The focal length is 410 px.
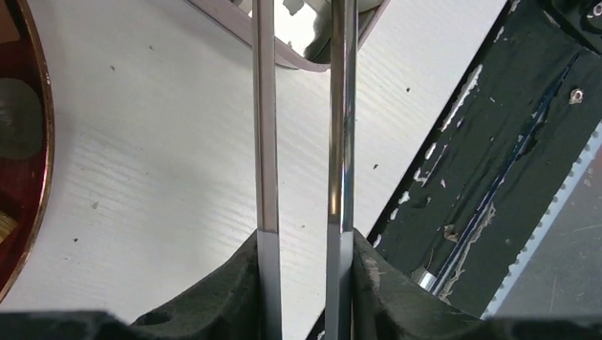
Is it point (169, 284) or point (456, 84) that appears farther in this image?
point (456, 84)

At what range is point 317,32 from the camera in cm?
22.4

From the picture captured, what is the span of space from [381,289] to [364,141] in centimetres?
16.6

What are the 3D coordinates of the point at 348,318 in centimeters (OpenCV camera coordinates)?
(1.3, 4.1, 11.1)

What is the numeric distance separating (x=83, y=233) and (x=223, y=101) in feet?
0.327

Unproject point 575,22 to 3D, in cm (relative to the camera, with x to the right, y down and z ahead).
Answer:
(17.4, -9.4, 25.8)

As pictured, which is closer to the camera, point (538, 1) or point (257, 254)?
point (257, 254)

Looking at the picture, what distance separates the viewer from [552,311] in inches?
12.78

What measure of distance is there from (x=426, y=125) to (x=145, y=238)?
0.583 feet

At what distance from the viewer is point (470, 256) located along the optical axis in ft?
0.942

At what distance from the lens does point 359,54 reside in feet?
0.766

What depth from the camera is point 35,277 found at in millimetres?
213

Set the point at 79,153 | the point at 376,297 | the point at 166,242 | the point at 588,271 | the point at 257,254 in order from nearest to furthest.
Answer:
the point at 376,297
the point at 257,254
the point at 79,153
the point at 166,242
the point at 588,271

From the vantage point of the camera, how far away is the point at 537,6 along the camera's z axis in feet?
0.846

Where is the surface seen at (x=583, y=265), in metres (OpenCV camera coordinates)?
(0.228, 0.078, 0.322)

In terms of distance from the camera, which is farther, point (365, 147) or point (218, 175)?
point (365, 147)

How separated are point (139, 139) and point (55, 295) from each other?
0.095 meters

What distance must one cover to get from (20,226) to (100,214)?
0.114 feet

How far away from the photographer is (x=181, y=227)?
22.9 cm

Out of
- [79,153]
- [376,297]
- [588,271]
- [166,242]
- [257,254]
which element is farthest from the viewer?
[588,271]

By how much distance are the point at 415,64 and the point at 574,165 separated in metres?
0.154

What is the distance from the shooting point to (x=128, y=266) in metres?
0.226

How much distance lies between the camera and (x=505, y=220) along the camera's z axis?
0.946ft
